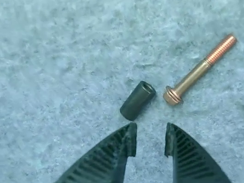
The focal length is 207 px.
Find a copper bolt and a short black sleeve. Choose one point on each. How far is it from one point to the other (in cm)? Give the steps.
Copper bolt: pixel (199, 70), depth ≈ 16.9 cm
Short black sleeve: pixel (138, 100), depth ≈ 18.2 cm
Gap in the image plane ≈ 5.7 cm
Depth gap = 18.2 - 16.9 = 1.3 cm
Distance = sqrt(gap in the image plane^2 + depth gap^2) = sqrt(5.7^2 + 1.3^2) = 5.8 cm
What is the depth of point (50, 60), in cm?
20.8
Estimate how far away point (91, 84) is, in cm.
20.3
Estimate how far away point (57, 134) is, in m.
0.229
